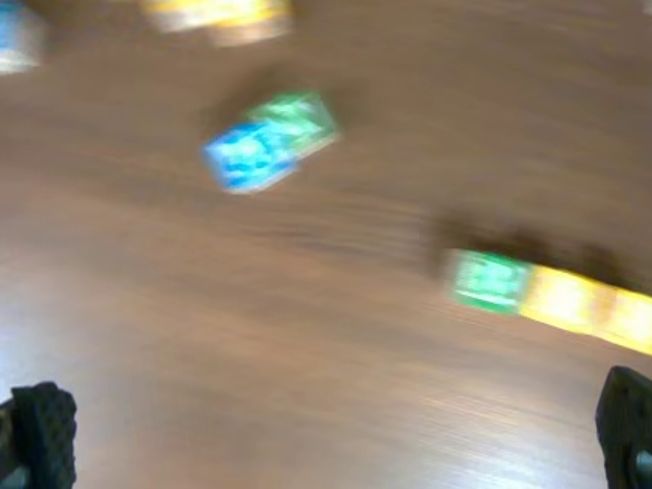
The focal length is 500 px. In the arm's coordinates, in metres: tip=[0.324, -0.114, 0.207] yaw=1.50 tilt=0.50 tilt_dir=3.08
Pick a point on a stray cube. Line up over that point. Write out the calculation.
Stray cube: at (295, 111)
Going straight down, the gripper lands at: (321, 299)
Offset right in the image: about -0.016 m
Offset up in the image: about 0.109 m
Image right, in the arm's axes = (cos(yaw), sin(yaw)) = (cos(1.50), sin(1.50)) = (0.071, 0.997)
Image up, in the arm's axes = (-sin(yaw), cos(yaw)) = (-0.997, 0.071)
Move = offset right * image right + offset up * image up = -0.016 * (0.071, 0.997) + 0.109 * (-0.997, 0.071) = (-0.110, -0.008) m
New position = tip + move = (0.324, -0.114) + (-0.110, -0.008) = (0.214, -0.122) m
Distance to move = sqrt((-0.110)^2 + (-0.008)^2) = 0.110 m
Already lined up (within 0.02 m)? 0.110 >= 0.02, so no
